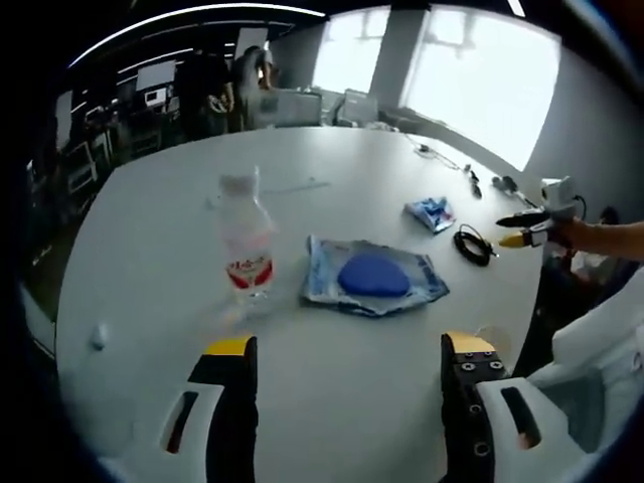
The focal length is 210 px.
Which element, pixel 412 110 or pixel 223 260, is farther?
pixel 412 110

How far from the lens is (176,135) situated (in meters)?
1.65

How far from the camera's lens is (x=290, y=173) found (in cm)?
52.9

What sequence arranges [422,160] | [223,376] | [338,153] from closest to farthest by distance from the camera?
[223,376] → [338,153] → [422,160]

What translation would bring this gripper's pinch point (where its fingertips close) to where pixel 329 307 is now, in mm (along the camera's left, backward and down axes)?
(16, -150, 27)

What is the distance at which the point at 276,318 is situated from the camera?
24.7cm

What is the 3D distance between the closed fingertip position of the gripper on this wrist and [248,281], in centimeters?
11.3

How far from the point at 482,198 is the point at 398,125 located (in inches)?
65.74

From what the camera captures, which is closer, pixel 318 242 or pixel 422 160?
pixel 318 242

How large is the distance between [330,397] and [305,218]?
1.016ft

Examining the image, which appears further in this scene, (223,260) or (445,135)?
(445,135)

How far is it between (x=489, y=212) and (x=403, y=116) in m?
2.16

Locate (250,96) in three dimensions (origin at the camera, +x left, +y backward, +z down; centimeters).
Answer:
(90.3, -153.1, -147.4)

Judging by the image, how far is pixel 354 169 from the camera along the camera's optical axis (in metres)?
0.62

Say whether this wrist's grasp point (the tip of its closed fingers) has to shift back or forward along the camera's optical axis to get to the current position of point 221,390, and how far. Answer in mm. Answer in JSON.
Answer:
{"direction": "back", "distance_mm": 67}

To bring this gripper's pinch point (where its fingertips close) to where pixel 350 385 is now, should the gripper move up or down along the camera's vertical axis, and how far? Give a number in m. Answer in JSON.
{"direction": "down", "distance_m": 0.103}

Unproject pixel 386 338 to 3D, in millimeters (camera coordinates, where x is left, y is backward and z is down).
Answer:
(-56, -255, 116)

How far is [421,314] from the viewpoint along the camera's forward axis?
29.1 centimetres

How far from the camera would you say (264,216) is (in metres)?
0.18

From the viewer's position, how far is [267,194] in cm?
44.0

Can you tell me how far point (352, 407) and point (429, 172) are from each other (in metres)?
0.84

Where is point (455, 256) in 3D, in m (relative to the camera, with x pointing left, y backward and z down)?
(-0.238, -0.411, 0.016)

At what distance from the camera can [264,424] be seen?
0.496 ft

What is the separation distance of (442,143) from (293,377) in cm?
197.6

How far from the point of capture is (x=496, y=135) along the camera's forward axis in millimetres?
1554

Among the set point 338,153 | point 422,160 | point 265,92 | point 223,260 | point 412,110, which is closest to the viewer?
point 223,260

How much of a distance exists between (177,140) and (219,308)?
2.66 meters
